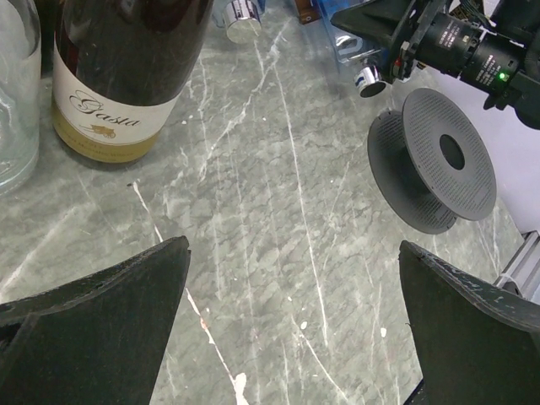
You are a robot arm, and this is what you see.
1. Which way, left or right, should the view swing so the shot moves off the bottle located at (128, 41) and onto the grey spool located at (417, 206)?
Right
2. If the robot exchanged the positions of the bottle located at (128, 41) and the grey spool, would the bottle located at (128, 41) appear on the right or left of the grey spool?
Right
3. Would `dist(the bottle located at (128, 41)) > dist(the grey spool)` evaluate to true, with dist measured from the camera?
No
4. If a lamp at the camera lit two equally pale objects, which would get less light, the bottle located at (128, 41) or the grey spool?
The grey spool
